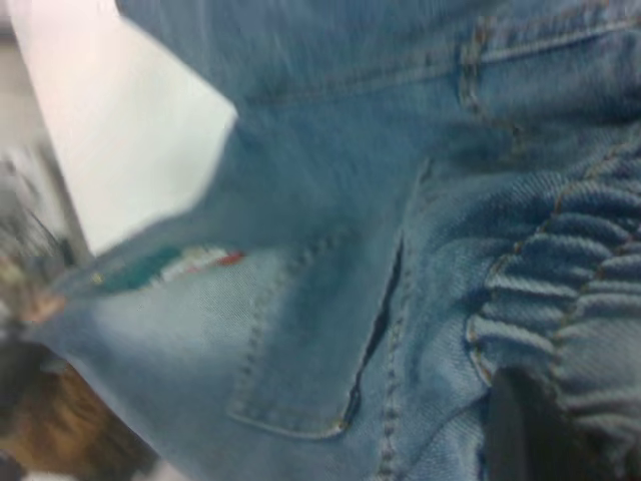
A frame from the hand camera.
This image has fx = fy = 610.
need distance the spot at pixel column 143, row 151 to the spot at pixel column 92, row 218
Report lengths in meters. Best guess: 0.304 meters.
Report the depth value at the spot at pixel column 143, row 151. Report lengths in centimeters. The spot at pixel column 143, row 151 sits about 61.8 centimeters away.
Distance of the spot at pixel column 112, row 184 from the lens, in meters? Depth: 0.746 meters.
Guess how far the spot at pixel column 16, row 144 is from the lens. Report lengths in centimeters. 100.0 centimeters from the camera.
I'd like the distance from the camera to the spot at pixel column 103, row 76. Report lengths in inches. Its depth is about 25.4 inches.
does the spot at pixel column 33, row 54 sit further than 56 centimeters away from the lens Yes.
